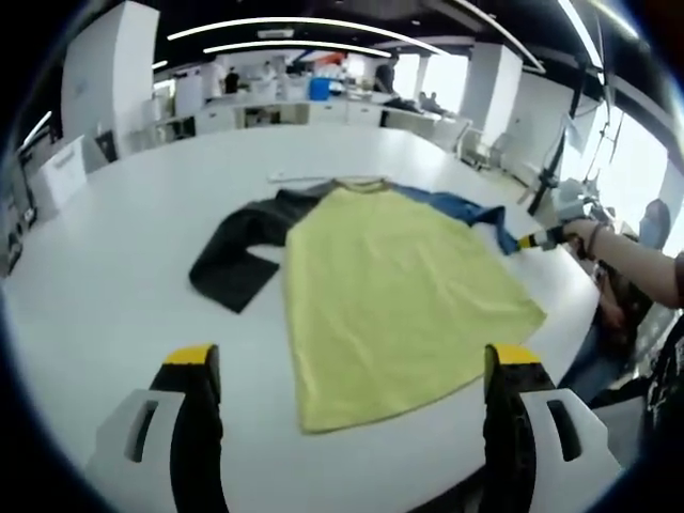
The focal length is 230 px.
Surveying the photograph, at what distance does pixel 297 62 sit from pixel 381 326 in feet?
20.783

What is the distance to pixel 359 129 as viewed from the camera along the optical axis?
0.942 m

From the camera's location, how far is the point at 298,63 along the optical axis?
4141mm

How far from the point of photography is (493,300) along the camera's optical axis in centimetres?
27.8

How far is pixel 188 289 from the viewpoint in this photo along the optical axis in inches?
9.03

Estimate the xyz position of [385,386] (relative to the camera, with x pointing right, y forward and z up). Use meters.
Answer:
(0.033, 0.185, -0.127)

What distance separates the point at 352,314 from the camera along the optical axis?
0.242m

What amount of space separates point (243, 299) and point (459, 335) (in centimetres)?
25.5

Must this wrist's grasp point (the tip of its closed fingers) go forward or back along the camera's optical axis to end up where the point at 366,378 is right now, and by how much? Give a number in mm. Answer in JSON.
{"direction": "forward", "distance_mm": 65}

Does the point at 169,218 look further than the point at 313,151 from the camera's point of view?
No

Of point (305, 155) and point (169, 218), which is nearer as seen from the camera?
point (169, 218)

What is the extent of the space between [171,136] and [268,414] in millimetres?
4087

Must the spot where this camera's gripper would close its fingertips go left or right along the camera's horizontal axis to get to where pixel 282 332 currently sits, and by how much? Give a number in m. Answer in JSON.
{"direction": "left", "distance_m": 0.067}

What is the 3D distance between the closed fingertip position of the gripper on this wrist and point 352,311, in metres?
0.123

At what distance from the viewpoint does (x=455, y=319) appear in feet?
0.822

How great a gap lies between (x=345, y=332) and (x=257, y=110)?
15.364ft

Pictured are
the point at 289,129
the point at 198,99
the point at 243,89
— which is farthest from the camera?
the point at 243,89

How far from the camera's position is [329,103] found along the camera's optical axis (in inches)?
76.55

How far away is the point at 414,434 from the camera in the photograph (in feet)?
0.487

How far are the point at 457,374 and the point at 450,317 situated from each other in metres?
0.075

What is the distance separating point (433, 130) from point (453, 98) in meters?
2.771

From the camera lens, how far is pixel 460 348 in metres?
0.220

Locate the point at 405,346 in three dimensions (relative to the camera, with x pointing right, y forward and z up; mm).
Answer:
(58, 219, -100)

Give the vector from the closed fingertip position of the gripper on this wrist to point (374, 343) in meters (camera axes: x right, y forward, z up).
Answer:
(0.027, 0.095, -0.044)

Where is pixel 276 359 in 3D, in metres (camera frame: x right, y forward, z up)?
(-0.071, 0.192, -0.104)

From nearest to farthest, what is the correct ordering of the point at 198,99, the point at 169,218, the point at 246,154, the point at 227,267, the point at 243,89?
the point at 227,267, the point at 169,218, the point at 246,154, the point at 198,99, the point at 243,89

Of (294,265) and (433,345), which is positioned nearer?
(433,345)
